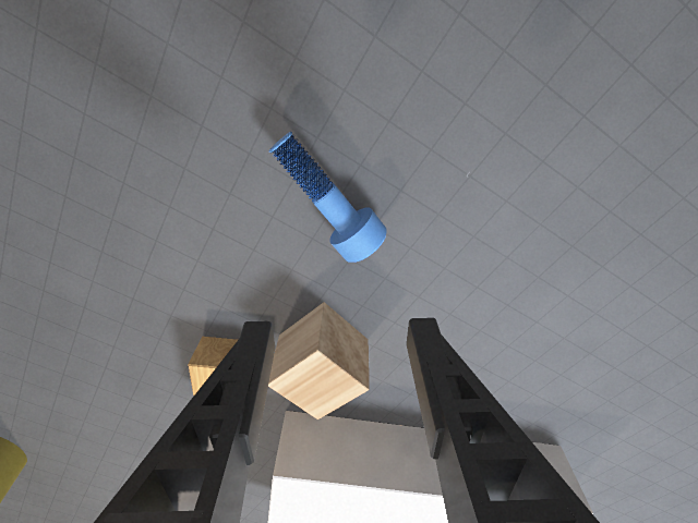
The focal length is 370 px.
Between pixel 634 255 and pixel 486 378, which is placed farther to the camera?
pixel 486 378

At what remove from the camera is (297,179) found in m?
0.14

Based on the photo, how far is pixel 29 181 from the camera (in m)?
0.17

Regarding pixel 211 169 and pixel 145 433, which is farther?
pixel 145 433

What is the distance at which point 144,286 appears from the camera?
0.19 metres

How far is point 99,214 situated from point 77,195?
11 millimetres

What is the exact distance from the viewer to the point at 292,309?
0.20 m

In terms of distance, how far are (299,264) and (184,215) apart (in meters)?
0.06

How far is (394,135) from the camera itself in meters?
0.15

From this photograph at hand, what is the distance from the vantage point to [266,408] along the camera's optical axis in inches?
9.59

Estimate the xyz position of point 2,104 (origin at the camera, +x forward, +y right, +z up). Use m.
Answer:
(0.149, -0.138, 0.063)

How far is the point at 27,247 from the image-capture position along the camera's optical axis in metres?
0.18

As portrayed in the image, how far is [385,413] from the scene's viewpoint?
0.24 meters

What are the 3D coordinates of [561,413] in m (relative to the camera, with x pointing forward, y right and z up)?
(0.238, 0.135, -0.097)

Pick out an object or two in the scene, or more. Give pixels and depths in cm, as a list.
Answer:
- bolt [332, 203]: 14.9 cm
- cube [321, 363]: 17.1 cm
- box [364, 473]: 21.7 cm

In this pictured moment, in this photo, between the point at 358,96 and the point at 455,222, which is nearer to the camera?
the point at 358,96

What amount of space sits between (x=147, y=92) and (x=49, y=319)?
14.7cm

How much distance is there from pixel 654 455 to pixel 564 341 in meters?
0.14
